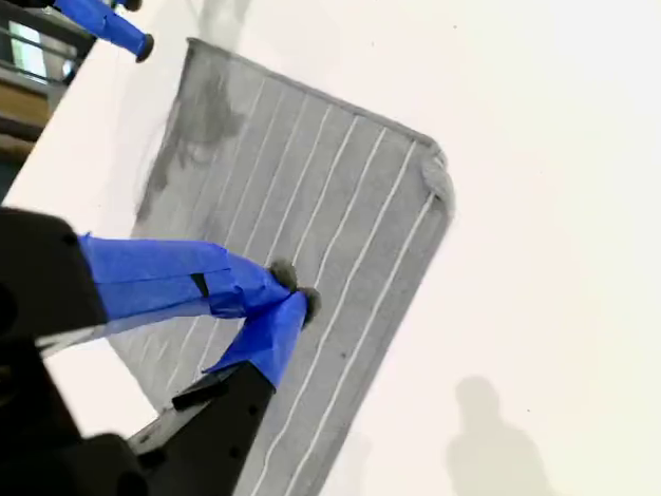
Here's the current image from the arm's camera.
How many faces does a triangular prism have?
A triangular prism has five faces.
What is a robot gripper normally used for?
Grasping and moving objects
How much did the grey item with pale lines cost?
The photo can't show what it cost.
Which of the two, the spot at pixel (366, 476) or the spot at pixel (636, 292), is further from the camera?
spot at pixel (366, 476)
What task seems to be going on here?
A robot seems to be handling or folding a cloth on a table.
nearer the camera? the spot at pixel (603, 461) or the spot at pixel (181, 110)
spot at pixel (603, 461)
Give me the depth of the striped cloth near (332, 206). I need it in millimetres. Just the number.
295
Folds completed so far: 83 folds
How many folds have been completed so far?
83 folds have been completed so far.
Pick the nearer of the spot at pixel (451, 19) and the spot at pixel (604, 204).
spot at pixel (604, 204)
